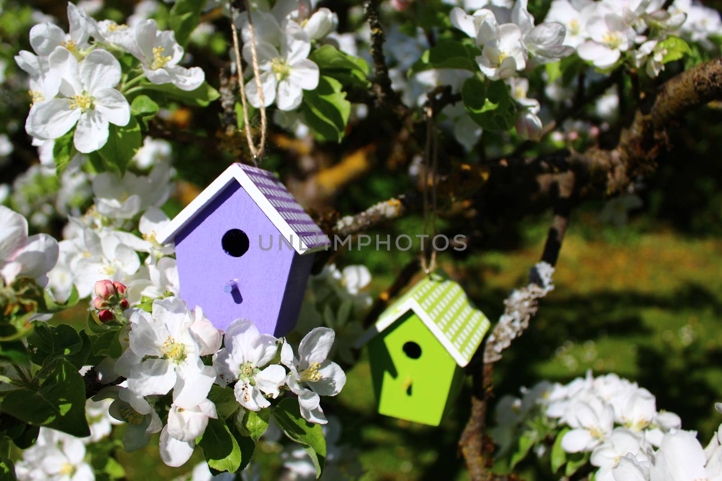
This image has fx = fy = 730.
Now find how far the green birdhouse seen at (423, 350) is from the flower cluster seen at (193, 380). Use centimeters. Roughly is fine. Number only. 13
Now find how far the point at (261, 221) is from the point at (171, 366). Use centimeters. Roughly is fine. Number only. 7
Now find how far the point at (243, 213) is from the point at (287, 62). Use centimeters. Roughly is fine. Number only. 8
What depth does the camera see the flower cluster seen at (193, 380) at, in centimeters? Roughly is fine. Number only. 28
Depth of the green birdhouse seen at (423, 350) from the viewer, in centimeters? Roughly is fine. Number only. 37
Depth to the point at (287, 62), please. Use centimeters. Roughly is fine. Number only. 35
